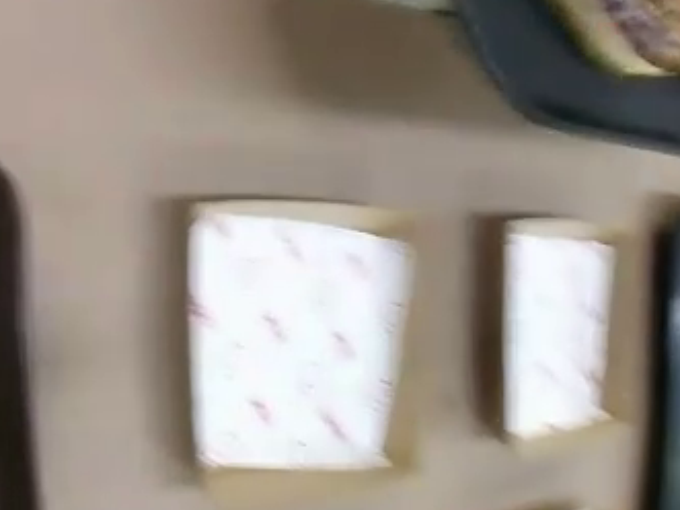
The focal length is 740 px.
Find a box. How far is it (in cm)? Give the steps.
Location: (300, 284)
Edges: (301, 201), (305, 497)
Span in pixels = sqrt((305 - 301)^2 + (497 - 201)^2) = 296 px
Physical span: about 16.3 cm
Depth = focal length * physical span / span in pixels = 740 * 16.3 / 296 = 40.8 cm
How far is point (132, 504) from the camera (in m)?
0.362
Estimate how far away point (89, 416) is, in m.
0.347
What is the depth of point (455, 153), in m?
0.449
